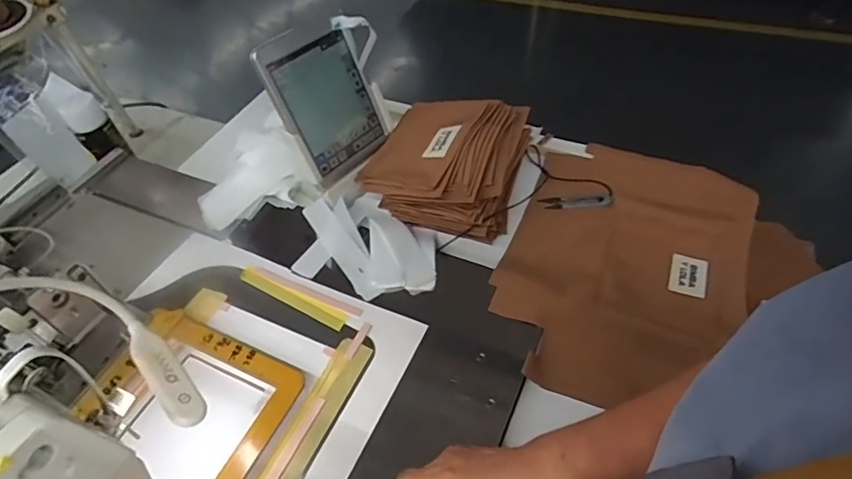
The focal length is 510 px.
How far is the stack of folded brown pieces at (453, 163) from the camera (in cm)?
74.7
